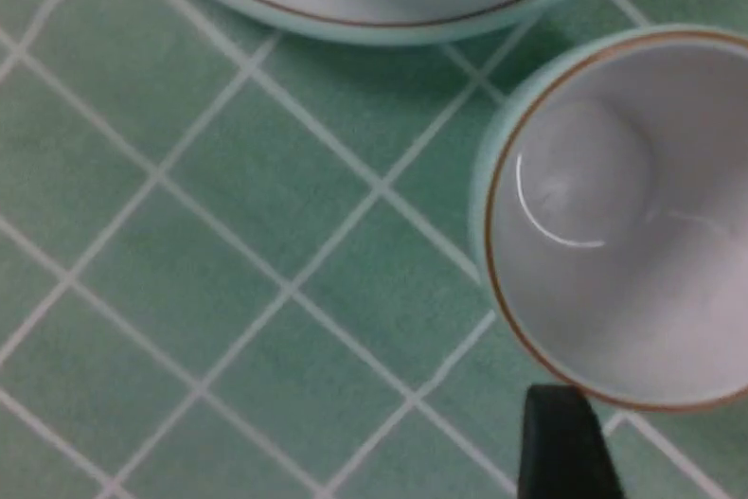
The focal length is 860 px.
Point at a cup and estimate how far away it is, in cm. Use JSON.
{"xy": [667, 180], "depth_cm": 23.7}
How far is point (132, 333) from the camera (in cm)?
24.6
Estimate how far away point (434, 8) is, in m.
0.212
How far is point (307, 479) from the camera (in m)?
0.255
